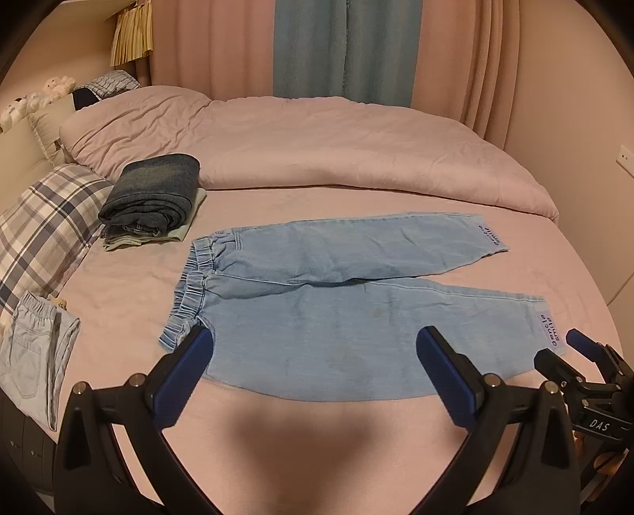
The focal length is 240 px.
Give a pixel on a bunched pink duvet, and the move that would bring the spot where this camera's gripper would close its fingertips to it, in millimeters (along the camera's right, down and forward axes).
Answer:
(317, 147), offset (4, -325, 453)

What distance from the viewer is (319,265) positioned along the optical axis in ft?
1.21

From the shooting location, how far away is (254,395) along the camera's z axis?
0.25 meters

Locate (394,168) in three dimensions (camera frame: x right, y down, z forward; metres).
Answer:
(0.193, -0.228, 0.556)

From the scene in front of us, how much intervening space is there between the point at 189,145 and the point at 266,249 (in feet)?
1.72

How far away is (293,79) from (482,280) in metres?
1.19

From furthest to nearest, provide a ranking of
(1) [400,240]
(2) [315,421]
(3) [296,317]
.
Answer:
(1) [400,240]
(3) [296,317]
(2) [315,421]

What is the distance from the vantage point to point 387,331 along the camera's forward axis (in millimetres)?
317

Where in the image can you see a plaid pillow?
(40, 230)

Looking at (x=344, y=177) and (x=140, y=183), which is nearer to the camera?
(x=140, y=183)

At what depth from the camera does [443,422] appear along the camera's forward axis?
221 millimetres

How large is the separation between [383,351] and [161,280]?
37.0 cm

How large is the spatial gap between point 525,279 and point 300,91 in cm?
122.2

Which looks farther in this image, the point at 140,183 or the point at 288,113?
the point at 288,113

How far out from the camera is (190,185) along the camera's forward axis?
467mm

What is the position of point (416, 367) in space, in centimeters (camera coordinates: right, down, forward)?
(13.0, 13.8, 27.7)

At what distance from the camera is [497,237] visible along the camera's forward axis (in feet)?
1.56

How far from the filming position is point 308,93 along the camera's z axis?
1.04 meters

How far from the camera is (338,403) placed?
247 mm
